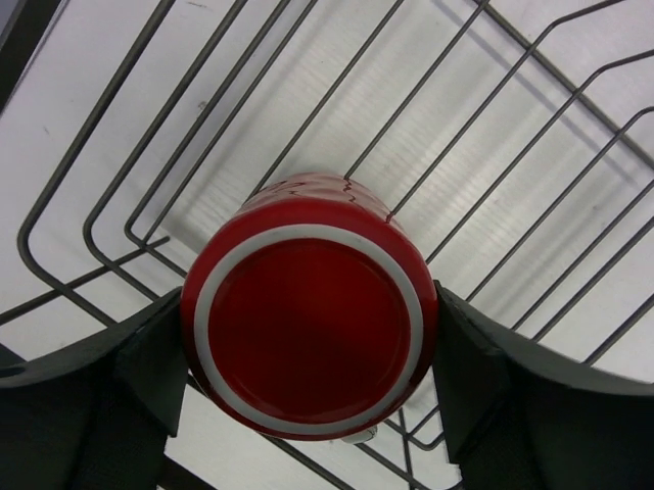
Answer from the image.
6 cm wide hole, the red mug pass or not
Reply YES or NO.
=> NO
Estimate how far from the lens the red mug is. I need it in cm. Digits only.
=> 11.8
